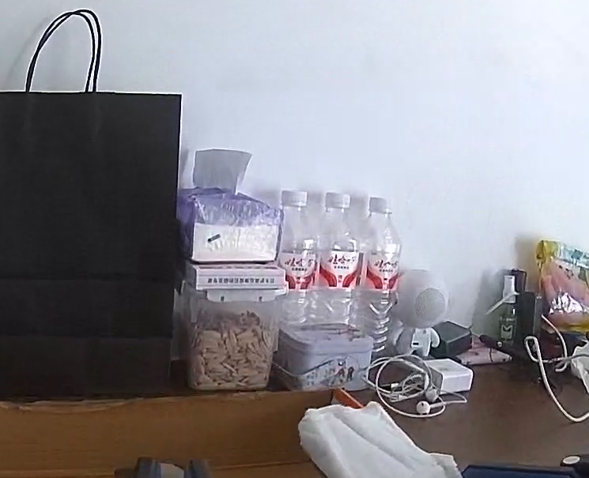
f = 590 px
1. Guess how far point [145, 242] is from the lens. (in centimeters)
Roughly 59.4 centimeters from the viewpoint.
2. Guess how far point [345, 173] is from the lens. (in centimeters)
Roughly 79.0 centimeters from the viewpoint.
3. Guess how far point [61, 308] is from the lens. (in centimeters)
Roughly 57.4 centimeters from the viewpoint.
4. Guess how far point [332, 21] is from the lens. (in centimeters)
Roughly 75.8 centimeters from the viewpoint.
